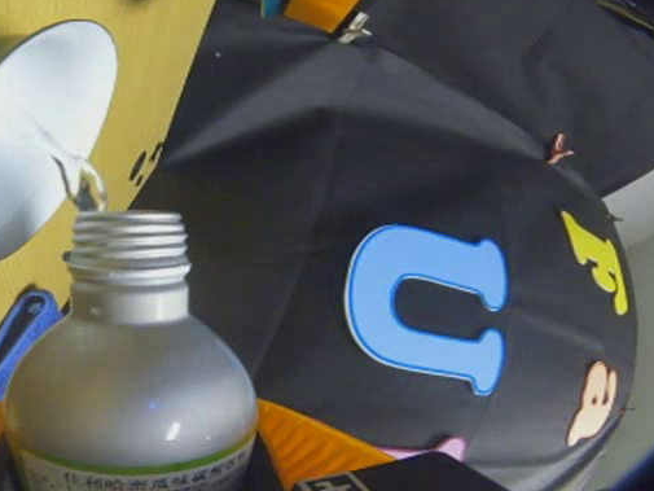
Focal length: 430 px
How far is the surface at <55, 399> to the surface at <341, 197>?
That's roughly 22.2 in.
So how far away from us is the surface at <380, 368> in this picture?
Roughly 23.3 in from the viewpoint.
Between the surface at <255, 299> and the surface at <238, 241>, how far is it?
Approximately 3.9 in.
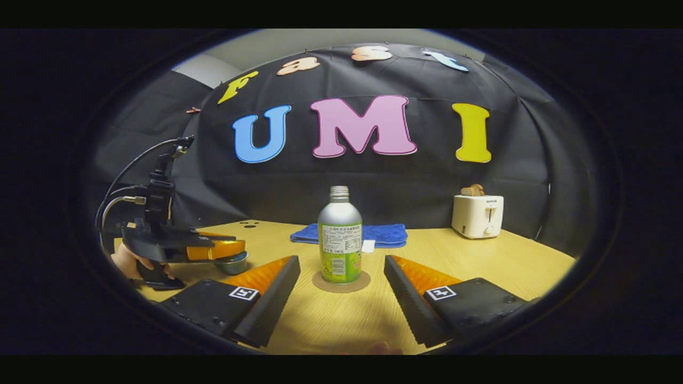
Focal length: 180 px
How far is the desk located at <479, 256> to the bottle located at <340, 234>?
That's roughly 12.8 in.
So how far away from us is the white toaster located at <477, 215> in this picture?
Roughly 13.9 in from the viewpoint.
Between the coaster located at <342, 287> and the white toaster located at <477, 215>, how far is it?
Approximately 15.8 in.
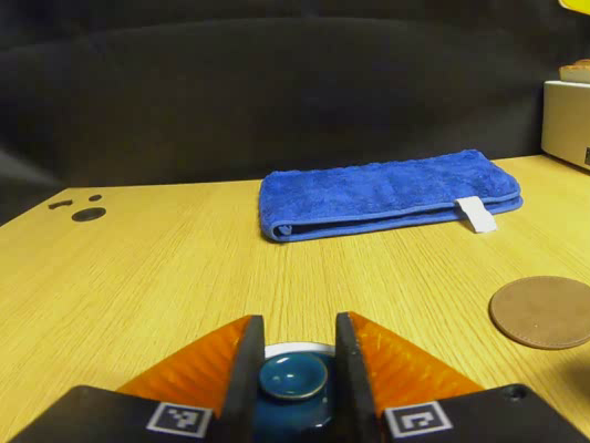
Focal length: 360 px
How far is the round blue ceramic teacup lid located at <292, 377> to the surface at <444, 394>?
That's roughly 2.1 in.
So how far away from us is the round blue ceramic teacup lid located at <292, 377> in this picture?
Roughly 4.6 in from the viewpoint.
Between the surface at <156, 215> and the surface at <471, 131>, how far is it?
Approximately 21.5 in.
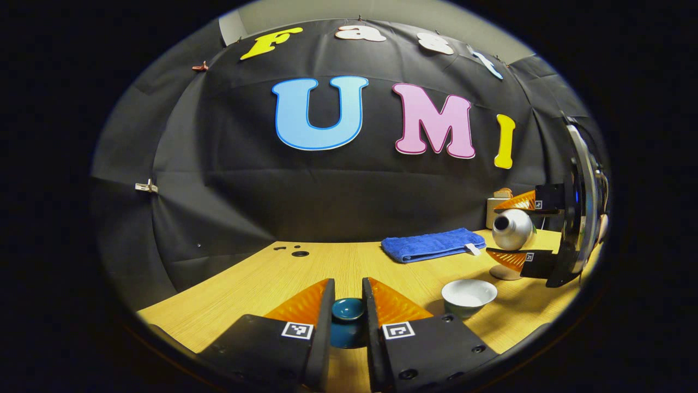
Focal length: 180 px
How far is the folded blue towel located at <430, 244> to the small pale box located at <490, 219>?
That's roughly 17.5 in.
So how far away from us is the wooden table located at <245, 295> in this picture?
Roughly 9.1 in from the viewpoint.
Between the dark teal teacup lid located at <348, 309> and the surface at <478, 233>, how far is it?
Approximately 31.0 in.
